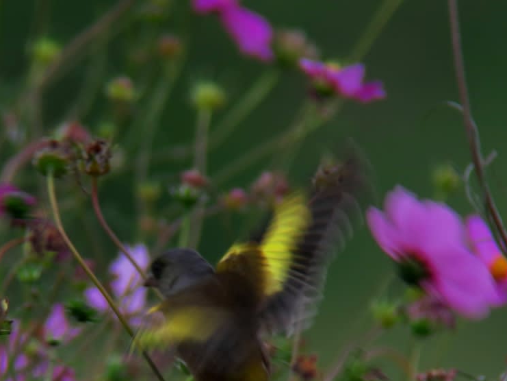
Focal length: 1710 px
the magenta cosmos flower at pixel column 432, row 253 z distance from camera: 0.882 m.
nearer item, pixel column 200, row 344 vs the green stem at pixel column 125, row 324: The green stem at pixel column 125, row 324.
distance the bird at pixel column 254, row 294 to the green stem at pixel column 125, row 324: 0.164 m.
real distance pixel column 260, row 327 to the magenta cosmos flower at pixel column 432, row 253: 0.124 m.
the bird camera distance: 0.963 m.
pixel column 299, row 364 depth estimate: 0.979 m.
